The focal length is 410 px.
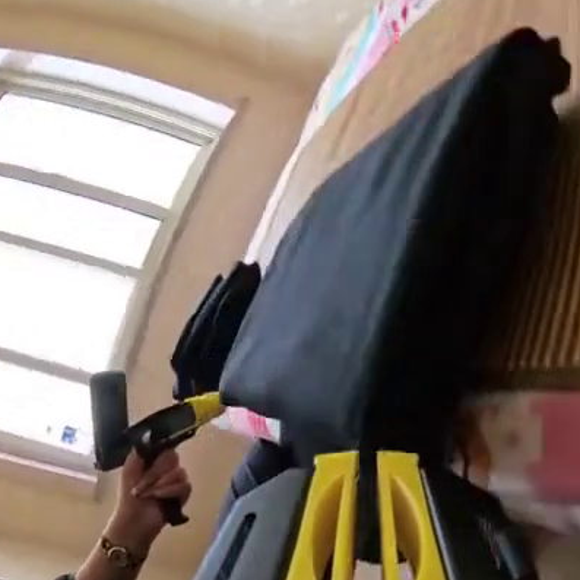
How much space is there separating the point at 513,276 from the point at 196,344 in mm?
845

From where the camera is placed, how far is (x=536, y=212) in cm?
24.5

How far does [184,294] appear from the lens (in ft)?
6.20

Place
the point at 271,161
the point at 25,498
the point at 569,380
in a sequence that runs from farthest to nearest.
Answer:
1. the point at 271,161
2. the point at 25,498
3. the point at 569,380

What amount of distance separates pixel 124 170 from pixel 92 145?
0.25m

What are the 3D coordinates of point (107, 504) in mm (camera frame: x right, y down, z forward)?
(-837, 845, 1554)

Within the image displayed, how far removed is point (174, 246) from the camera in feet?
6.32

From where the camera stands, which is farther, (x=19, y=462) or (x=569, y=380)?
(x=19, y=462)

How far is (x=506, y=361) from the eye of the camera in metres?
0.21

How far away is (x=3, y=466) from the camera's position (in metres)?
1.48

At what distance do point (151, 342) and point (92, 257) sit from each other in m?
0.52

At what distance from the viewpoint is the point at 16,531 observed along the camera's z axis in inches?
55.80

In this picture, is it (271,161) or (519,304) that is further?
(271,161)

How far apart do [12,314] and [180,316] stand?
2.704 feet

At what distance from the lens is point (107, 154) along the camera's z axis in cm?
212.0

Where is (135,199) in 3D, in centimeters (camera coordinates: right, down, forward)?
(-75.6, -48.6, 207.1)

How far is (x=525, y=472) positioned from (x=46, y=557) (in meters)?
1.93

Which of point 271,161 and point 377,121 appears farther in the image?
point 271,161

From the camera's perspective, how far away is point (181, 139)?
2.22 m

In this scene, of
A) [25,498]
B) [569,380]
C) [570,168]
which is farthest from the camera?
[25,498]

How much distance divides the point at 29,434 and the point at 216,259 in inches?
45.38

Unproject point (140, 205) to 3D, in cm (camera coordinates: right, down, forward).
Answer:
(-72.3, -45.1, 206.5)

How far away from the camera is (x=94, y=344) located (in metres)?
1.85
